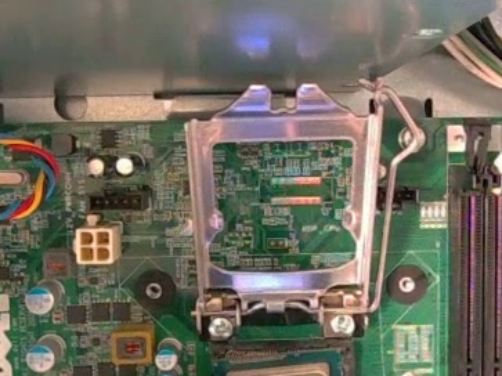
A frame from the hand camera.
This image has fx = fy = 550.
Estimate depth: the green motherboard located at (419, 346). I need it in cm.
Approximately 16.7 centimeters.

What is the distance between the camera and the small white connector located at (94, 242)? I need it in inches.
That's 5.8 inches.

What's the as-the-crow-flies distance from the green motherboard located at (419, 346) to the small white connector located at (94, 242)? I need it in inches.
It comes to 4.0 inches.

